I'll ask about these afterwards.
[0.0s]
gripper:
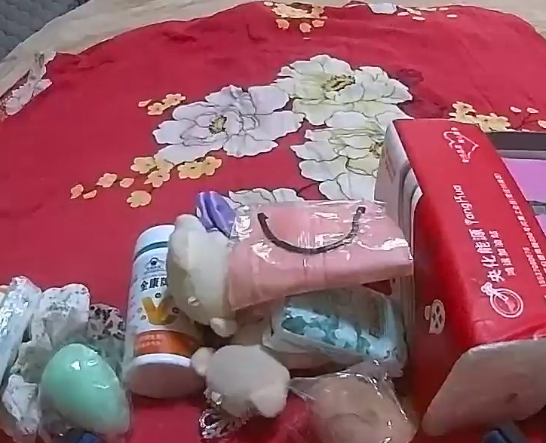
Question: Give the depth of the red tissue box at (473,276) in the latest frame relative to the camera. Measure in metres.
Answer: 0.197 m

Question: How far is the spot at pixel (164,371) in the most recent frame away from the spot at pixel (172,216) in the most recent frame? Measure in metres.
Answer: 0.167 m

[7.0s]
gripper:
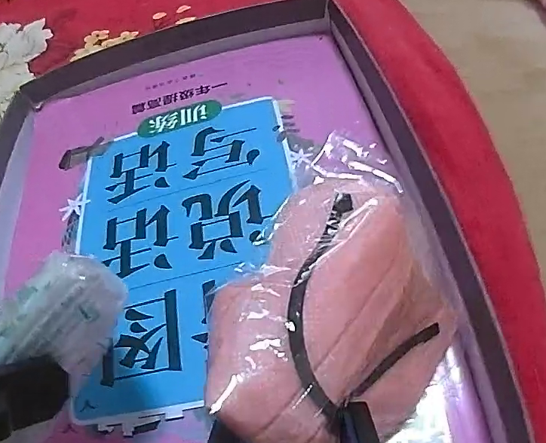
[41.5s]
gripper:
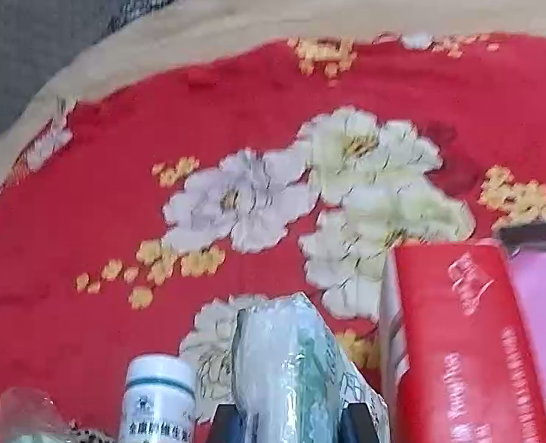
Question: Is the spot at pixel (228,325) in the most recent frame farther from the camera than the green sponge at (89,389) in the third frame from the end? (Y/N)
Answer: Y

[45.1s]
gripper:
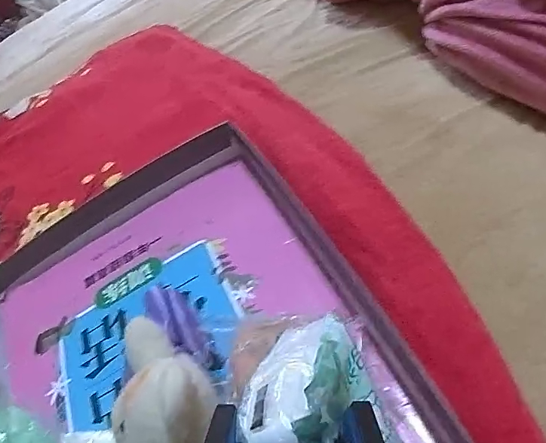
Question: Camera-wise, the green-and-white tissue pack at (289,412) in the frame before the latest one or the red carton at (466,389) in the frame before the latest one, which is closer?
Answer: the green-and-white tissue pack

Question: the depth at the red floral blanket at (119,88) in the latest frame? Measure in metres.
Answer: 0.531 m

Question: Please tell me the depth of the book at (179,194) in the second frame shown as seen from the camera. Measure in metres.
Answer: 0.232 m

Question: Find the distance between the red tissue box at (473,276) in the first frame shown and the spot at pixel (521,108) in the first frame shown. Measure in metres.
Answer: 0.367 m

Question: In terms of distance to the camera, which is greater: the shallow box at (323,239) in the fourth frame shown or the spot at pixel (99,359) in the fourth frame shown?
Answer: the spot at pixel (99,359) in the fourth frame shown

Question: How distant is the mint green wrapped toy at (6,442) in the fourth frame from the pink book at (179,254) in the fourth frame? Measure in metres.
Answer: 0.166 m

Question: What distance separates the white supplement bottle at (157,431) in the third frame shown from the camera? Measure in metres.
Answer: 0.250 m

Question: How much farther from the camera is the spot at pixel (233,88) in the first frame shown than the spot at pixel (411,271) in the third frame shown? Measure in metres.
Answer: 0.313 m

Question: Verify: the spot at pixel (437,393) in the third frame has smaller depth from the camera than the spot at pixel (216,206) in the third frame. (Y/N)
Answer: Y

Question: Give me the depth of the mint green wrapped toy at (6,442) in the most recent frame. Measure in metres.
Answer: 0.131 m

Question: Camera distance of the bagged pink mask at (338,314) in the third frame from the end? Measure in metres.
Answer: 0.111 m

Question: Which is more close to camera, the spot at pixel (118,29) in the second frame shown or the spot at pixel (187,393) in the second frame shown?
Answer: the spot at pixel (187,393) in the second frame shown

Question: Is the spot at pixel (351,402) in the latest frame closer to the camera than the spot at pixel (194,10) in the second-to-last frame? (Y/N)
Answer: Y

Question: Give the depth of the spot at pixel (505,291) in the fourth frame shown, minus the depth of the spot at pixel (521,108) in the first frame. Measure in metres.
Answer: -0.265 m

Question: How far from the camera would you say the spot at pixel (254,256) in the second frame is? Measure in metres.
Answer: 0.202 m

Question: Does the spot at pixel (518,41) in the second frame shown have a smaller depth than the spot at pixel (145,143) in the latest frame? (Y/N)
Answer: Y

